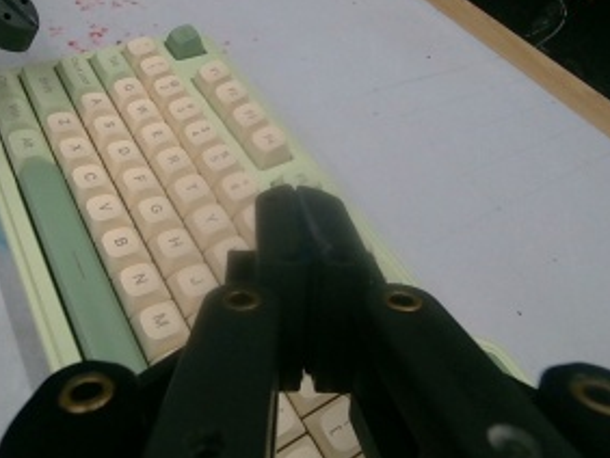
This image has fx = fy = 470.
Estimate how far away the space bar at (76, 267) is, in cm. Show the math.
Actual size ≈ 1.7 cm
Endpoints: (54, 278), (97, 259)
Size in pixels = √((97 − 54)² + (278 − 259)²) = 47 px
Depth = focal length × actual size / size in pixels = 470 × 1.7 / 47 = 17.0 cm
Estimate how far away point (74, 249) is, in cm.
18.3
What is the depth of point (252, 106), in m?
0.240
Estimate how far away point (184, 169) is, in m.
0.216
